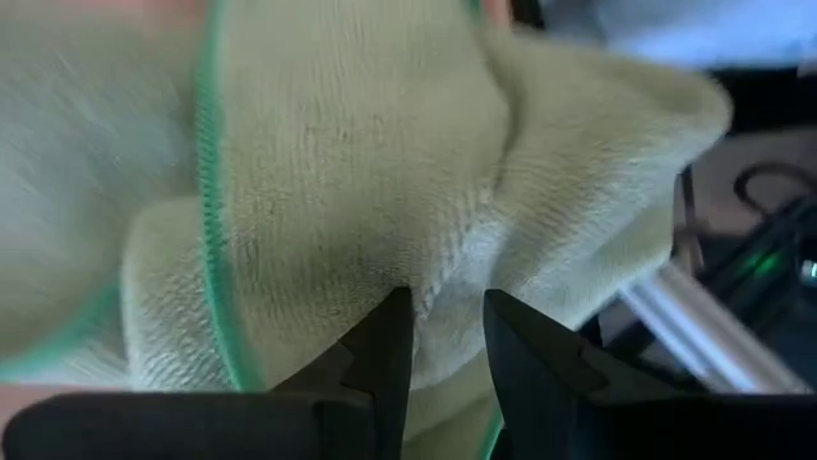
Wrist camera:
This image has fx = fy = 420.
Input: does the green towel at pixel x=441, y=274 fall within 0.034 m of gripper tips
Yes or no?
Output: yes
